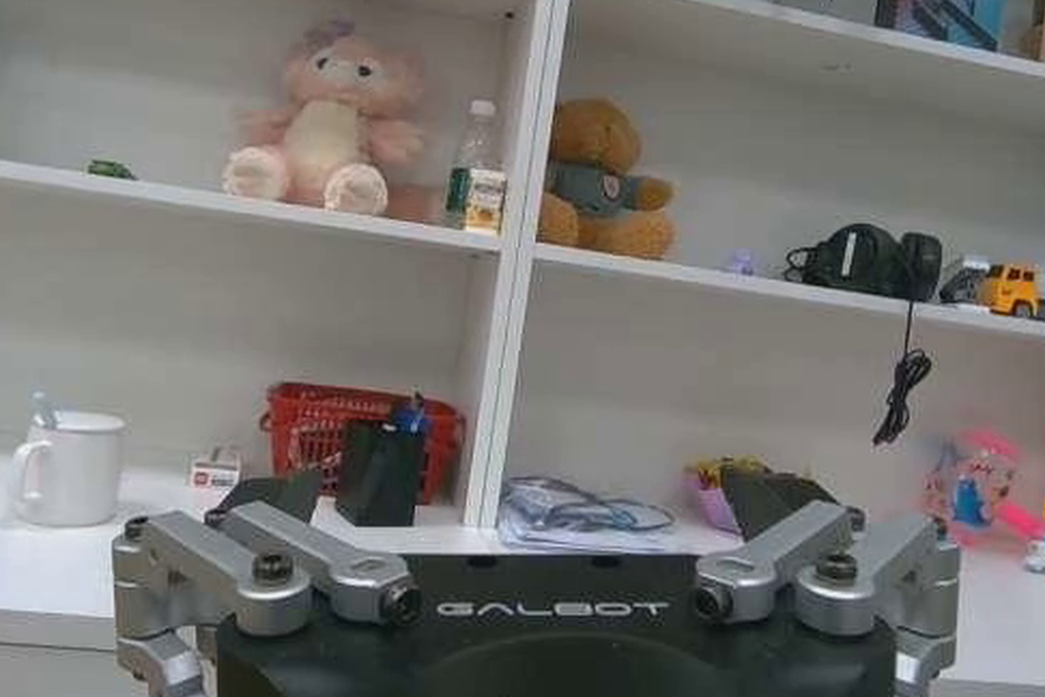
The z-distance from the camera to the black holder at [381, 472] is 94 centimetres.
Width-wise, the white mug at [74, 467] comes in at 10 centimetres.
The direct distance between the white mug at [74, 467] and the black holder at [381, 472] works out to 32 centimetres.
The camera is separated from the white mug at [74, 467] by 79 centimetres.
